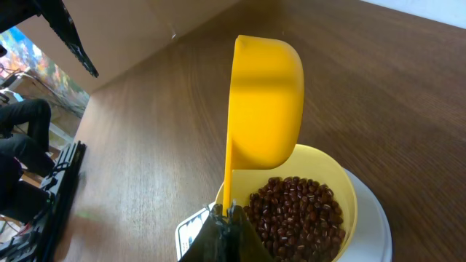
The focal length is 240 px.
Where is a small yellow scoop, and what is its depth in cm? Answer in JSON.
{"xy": [267, 77], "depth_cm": 9.6}
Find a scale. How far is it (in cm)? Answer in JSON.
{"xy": [369, 248], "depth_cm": 18.6}
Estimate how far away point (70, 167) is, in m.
0.536
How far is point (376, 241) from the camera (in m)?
0.187
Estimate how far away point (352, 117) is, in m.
0.320
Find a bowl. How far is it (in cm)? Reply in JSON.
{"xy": [309, 164], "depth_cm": 22.4}
